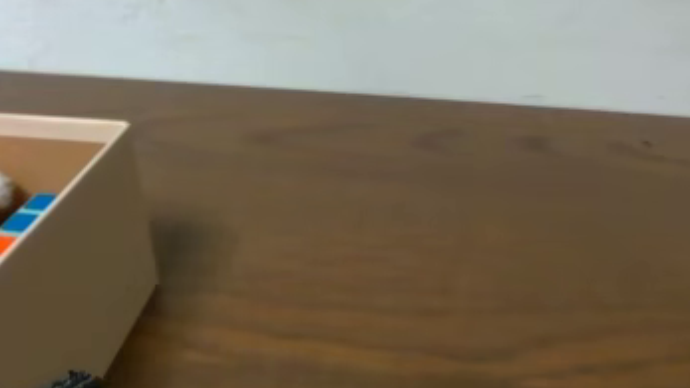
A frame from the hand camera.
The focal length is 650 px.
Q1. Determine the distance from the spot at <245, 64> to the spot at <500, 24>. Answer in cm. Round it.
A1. 24

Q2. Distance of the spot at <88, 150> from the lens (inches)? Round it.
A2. 13

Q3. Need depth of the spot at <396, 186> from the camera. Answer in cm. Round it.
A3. 48

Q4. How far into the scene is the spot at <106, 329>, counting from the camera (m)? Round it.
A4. 0.32

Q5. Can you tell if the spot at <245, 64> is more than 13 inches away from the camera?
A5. yes

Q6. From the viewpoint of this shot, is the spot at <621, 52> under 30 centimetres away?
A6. no

